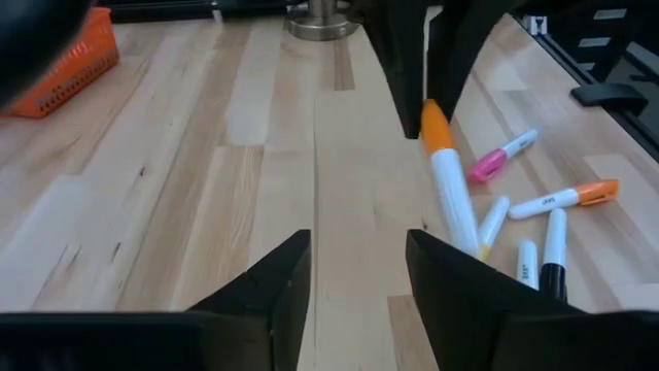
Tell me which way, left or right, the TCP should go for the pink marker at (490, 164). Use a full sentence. In the photo, the pink marker at (490, 164) is found to the right of the gripper.
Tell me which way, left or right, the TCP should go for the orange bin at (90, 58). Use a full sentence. In the photo, the orange bin is found to the left of the gripper.
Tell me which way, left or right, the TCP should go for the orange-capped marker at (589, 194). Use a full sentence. In the photo, the orange-capped marker at (589, 194) is found to the right of the gripper.
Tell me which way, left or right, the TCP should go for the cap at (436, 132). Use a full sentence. In the photo, the cap at (436, 132) is found to the right of the gripper.
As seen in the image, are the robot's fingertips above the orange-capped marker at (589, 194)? Nope.
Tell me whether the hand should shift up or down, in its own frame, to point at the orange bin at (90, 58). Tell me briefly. It's up in the gripper's frame.
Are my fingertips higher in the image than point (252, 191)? Nope.
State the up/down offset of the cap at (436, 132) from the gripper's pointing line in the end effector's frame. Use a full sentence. In the end effector's frame, the cap at (436, 132)'s up/down displacement from the approach line is 2.7 cm up.
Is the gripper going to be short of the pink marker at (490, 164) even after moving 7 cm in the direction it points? Yep
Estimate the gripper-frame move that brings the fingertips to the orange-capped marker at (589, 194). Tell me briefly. Shift 17.2 cm right, 2.8 cm down and 12.2 cm forward.
